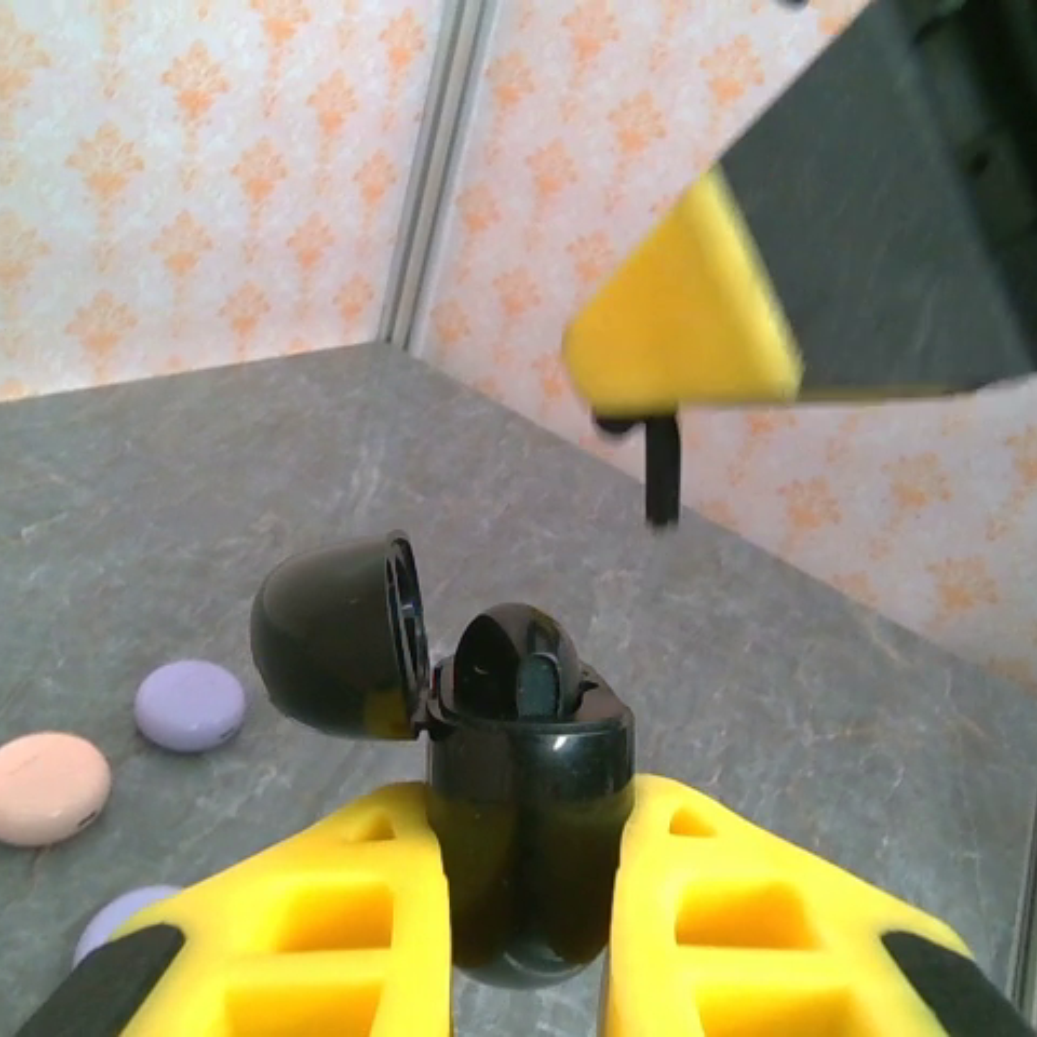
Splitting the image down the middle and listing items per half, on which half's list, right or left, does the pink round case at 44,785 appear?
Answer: left
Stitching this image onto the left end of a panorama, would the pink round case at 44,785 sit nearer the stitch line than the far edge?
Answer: no
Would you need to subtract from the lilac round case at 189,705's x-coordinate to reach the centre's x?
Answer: no
